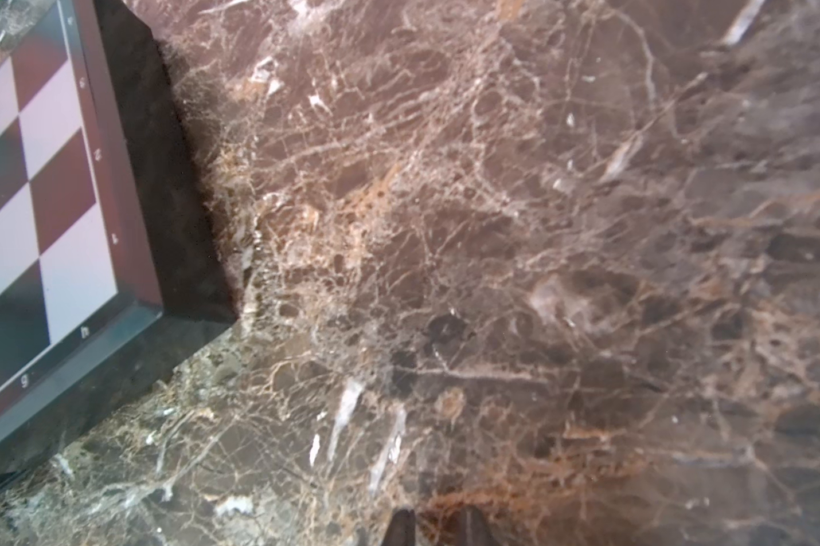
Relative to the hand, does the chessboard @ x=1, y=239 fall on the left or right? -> The chessboard @ x=1, y=239? left.
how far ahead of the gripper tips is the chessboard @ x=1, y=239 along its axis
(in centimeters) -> Approximately 7.5 centimeters.
